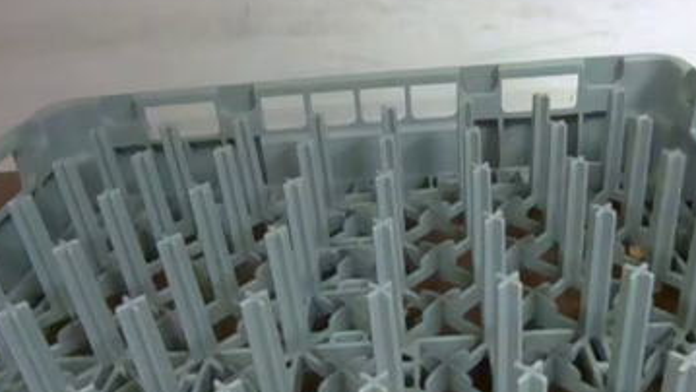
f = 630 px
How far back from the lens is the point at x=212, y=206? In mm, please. 391 millimetres.
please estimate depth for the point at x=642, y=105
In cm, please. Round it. It's about 47 centimetres away.
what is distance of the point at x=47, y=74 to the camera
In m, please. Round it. Depth: 0.64 metres.
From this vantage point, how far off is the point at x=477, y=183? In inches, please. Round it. Looks like 14 inches.
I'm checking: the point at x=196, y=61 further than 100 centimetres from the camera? no
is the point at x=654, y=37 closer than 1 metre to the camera yes
